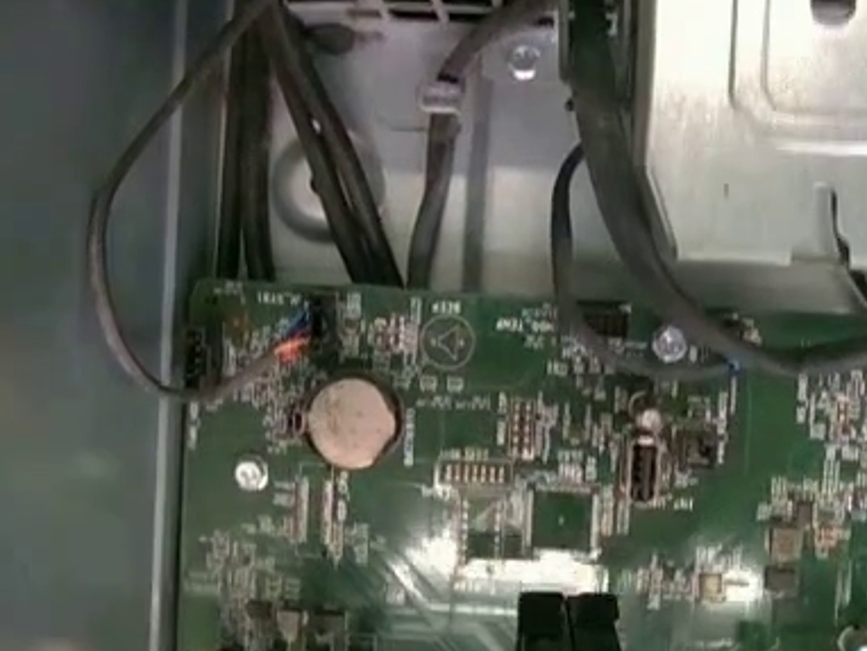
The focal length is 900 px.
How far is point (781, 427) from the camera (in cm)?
20.4
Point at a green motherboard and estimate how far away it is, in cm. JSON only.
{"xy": [818, 479], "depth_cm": 20.5}
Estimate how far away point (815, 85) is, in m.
0.122
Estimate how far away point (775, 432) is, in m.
0.205
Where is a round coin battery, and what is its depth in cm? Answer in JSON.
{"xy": [350, 425], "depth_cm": 20.1}
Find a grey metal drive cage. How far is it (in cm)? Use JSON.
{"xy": [818, 5], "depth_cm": 12.3}
